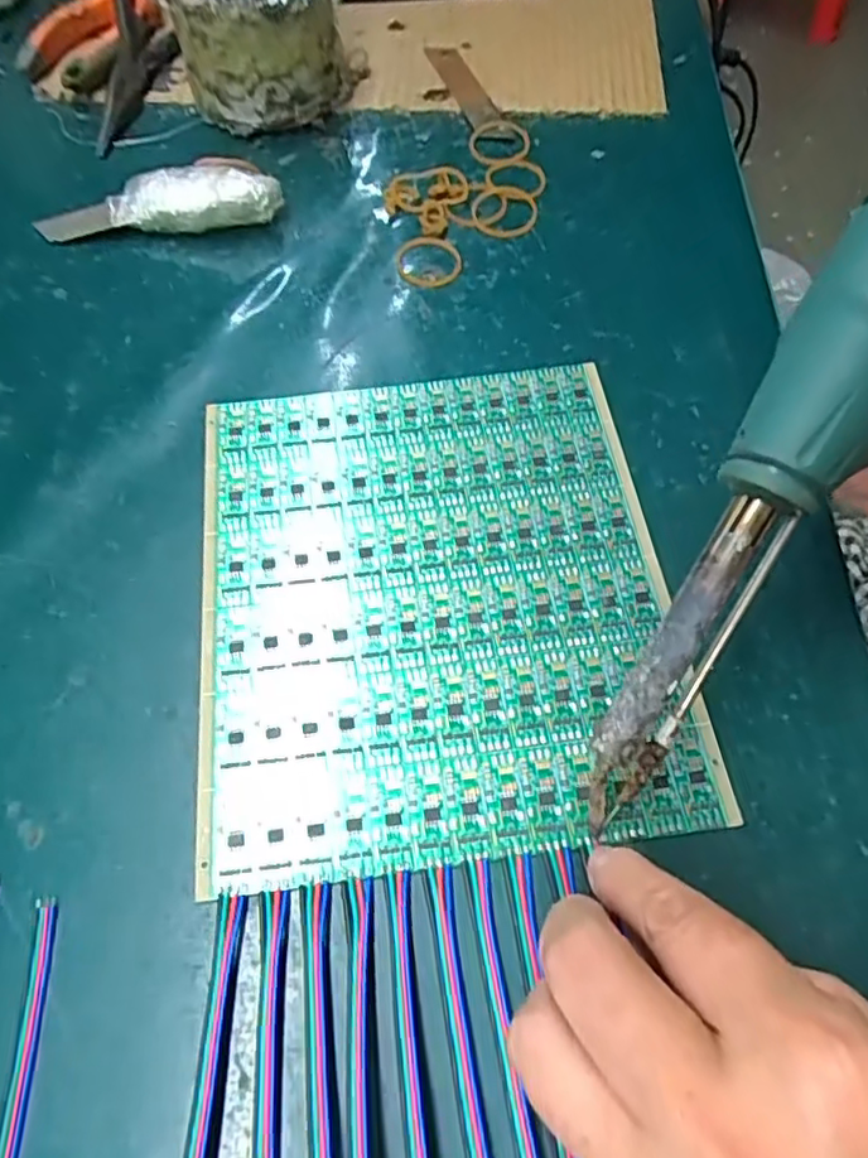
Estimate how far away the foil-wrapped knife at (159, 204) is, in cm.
37.0
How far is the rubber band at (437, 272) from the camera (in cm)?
36.3
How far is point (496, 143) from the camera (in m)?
0.400
